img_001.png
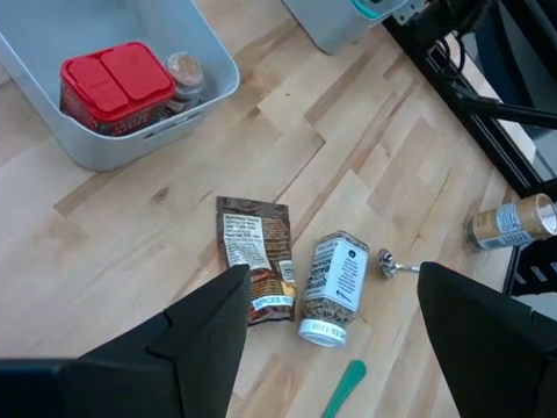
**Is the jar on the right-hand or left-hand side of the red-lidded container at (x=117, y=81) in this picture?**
Right

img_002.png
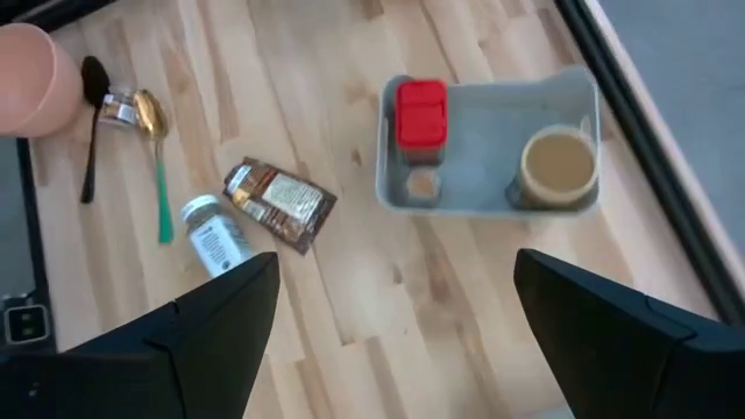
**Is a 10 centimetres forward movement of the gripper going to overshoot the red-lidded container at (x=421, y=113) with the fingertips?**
No

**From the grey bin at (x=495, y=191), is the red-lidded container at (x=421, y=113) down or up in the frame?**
Up

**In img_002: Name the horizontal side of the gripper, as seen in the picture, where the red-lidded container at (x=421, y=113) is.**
Right

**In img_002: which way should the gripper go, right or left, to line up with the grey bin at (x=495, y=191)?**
Right

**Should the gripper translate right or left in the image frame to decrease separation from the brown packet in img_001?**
Left

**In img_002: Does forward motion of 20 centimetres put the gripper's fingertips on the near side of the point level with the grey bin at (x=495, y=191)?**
Yes

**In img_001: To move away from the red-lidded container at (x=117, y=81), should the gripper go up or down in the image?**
Down

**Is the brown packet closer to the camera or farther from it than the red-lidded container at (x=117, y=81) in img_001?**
Farther

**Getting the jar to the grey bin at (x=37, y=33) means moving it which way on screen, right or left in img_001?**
Left

